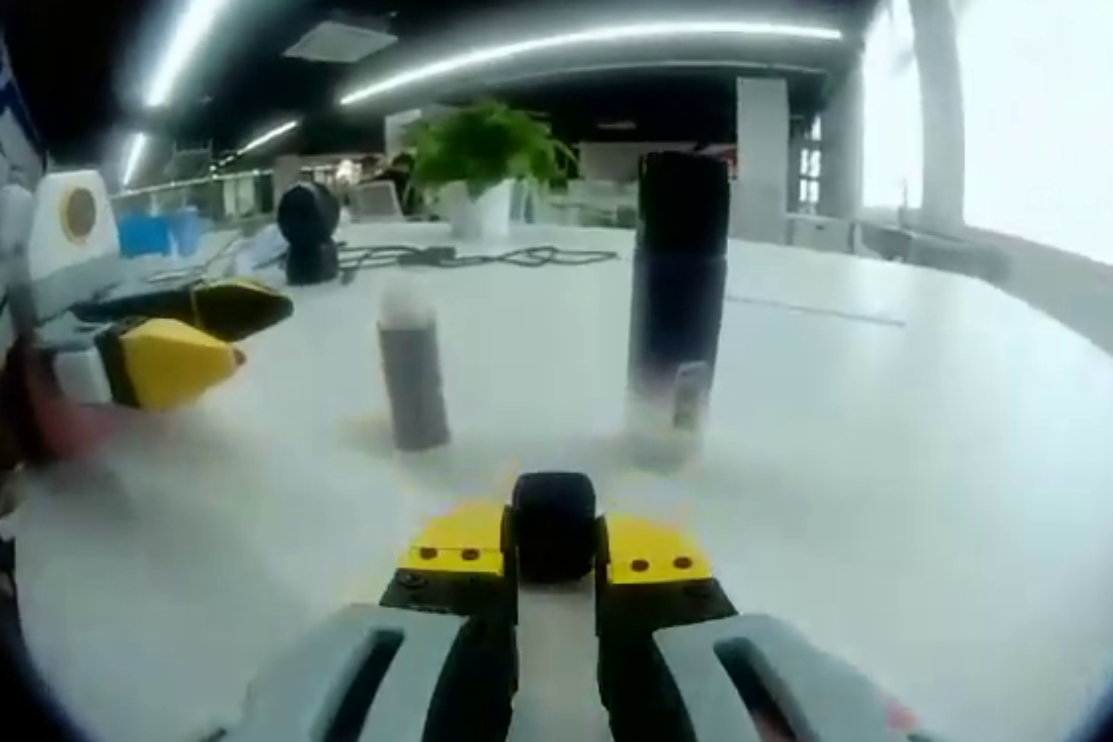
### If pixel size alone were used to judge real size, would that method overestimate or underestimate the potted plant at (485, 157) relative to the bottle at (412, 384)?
underestimate

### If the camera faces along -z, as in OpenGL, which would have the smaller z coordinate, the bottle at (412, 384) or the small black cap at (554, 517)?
the bottle

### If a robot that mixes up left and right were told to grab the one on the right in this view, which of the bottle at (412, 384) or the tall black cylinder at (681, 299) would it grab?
the bottle

